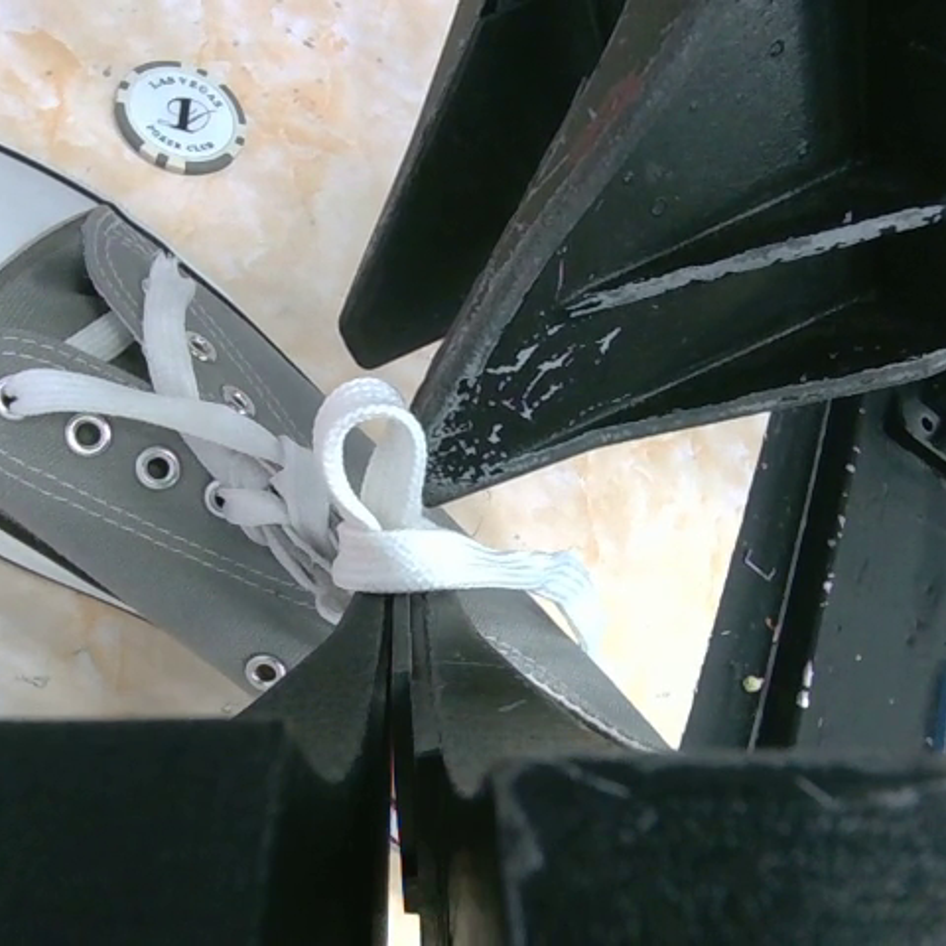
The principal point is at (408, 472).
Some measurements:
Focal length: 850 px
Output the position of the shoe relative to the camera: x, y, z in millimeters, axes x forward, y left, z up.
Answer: (170, 75, 20)
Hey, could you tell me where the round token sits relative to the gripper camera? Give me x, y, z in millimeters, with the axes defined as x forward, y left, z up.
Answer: (262, 70, 108)
